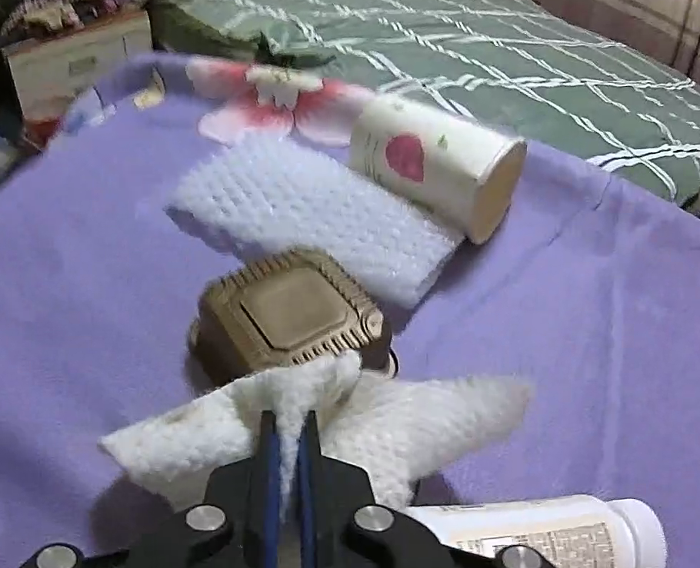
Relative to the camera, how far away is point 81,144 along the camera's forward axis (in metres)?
0.294

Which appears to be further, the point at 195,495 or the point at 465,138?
the point at 465,138

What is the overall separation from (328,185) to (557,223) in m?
0.143

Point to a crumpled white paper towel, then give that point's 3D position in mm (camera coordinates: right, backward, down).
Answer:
(413, 423), at (19, -129, 39)

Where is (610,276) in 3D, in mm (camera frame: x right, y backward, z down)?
(153, -246, -6)

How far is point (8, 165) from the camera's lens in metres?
1.453

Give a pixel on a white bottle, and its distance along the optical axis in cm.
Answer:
(559, 542), 10.2 cm

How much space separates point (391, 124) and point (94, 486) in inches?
8.60

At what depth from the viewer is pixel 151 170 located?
275mm

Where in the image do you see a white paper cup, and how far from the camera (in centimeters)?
(436,161), 22.4 centimeters

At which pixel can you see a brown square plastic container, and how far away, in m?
[290, 311], 0.171 m

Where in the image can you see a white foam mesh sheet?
(313, 215)

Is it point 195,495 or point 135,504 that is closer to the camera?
point 195,495

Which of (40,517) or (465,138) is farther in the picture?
(465,138)

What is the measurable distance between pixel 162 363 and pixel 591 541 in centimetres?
16.8

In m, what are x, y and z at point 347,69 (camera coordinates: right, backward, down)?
(0.005, -0.879, -0.429)

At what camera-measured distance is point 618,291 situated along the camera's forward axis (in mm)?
238

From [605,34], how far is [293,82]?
2945 mm

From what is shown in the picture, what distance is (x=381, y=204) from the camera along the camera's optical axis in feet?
0.766

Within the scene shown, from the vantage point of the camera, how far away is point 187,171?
0.277m

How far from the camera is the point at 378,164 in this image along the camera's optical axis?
0.814ft

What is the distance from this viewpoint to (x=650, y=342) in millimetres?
216
